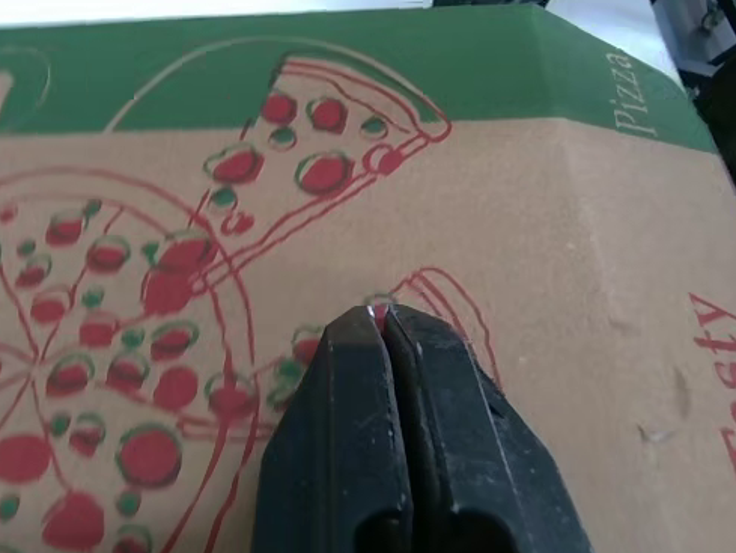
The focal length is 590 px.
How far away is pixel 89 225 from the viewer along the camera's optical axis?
4.64 inches

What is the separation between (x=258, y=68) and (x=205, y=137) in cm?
2.3

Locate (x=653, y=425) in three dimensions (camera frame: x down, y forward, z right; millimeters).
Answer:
(24, 97, 45)

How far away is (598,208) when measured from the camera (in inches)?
4.78

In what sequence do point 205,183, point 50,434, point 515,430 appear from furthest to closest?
point 205,183 → point 50,434 → point 515,430

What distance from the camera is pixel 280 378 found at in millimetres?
102

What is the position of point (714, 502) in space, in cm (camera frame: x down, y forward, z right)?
(3.3, 9.0, 5.1)

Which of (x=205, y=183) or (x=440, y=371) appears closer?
(x=440, y=371)

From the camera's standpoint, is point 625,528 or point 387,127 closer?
point 625,528

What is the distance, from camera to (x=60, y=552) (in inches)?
3.39

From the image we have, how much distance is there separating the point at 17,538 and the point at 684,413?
0.351 feet

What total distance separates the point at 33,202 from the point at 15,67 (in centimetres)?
4.3

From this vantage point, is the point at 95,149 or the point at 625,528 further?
the point at 95,149

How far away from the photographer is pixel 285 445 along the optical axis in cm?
6.8

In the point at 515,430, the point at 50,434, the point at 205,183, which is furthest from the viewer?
the point at 205,183

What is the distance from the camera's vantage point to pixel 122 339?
10.6cm

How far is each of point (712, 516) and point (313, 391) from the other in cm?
6.2

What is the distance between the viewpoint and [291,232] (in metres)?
0.12

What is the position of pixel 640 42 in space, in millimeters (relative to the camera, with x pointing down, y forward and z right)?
(-133, 343, 155)

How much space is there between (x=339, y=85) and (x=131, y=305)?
6.8cm

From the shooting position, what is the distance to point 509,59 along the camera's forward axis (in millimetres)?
142

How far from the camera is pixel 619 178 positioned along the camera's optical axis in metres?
0.13

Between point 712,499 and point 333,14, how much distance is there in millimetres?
128
